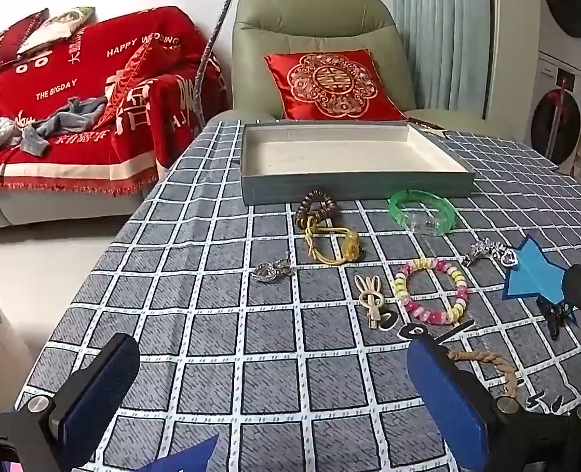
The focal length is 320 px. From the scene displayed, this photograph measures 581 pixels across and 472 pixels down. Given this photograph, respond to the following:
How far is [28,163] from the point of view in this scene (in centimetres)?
91.9

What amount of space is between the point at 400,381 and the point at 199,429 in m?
0.12

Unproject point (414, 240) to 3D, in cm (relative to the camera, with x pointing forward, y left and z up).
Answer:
(29.4, -11.9, -0.4)

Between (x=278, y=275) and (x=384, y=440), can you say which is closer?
(x=384, y=440)

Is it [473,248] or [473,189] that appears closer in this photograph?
[473,248]

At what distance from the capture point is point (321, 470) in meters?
0.13

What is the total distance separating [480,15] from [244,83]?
0.99 m

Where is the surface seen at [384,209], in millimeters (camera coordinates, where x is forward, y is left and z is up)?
(341, -104, 29)

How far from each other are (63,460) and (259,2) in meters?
1.46

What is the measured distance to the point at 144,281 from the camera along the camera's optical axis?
0.25 meters

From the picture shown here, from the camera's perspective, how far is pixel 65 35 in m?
1.14

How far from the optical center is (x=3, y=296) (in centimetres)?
91.2

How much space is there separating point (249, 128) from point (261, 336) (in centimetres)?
38.3

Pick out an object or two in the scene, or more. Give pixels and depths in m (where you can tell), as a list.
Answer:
- brown bead string [315,206]
- green bangle [422,210]
- green armchair [314,39]: 1.147 m
- empty grey tray [253,190]: 0.336 m
- yellow cord charm [333,247]
- rabbit clip [369,297]: 0.230 m

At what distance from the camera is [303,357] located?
19.2cm

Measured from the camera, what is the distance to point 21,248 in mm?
1159

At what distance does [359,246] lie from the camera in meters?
0.29

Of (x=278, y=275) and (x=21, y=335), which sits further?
(x=21, y=335)
